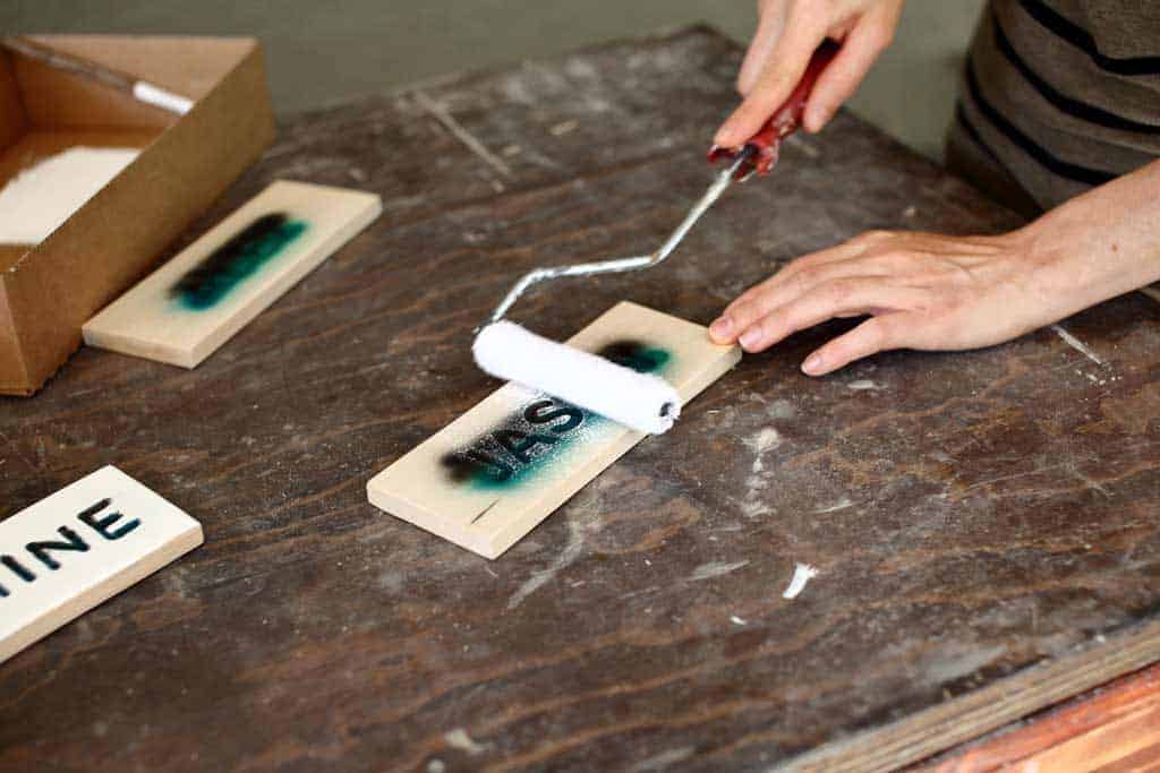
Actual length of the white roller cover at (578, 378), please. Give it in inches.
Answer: I'd say 4.3 in.
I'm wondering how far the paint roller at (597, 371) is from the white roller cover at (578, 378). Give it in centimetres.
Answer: About 1.1 cm, straight-line.
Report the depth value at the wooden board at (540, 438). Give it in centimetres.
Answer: Close to 91.2 cm.
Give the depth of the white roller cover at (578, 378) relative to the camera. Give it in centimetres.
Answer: Looks like 91.7 cm.
